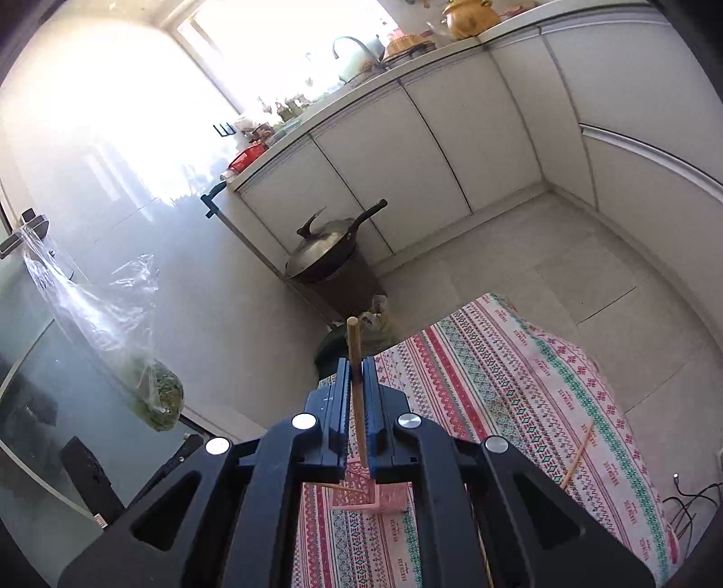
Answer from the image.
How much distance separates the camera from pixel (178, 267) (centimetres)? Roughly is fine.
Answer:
66 cm.
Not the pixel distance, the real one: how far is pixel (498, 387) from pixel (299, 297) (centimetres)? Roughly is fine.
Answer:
93 cm.
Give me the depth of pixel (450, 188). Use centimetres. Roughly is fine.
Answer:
104 cm.
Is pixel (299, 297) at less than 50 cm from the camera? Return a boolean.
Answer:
False
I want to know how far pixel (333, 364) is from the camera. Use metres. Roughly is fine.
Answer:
1.03 m.
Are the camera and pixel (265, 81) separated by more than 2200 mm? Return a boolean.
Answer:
False
